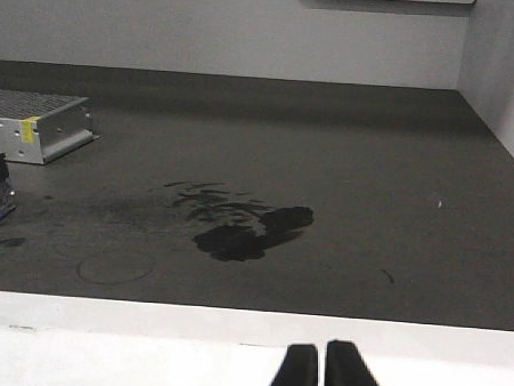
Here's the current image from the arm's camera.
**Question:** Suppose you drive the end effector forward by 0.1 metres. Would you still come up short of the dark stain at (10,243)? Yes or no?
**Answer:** yes

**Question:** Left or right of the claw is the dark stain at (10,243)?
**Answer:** left

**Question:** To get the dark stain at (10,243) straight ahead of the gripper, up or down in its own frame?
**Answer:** down

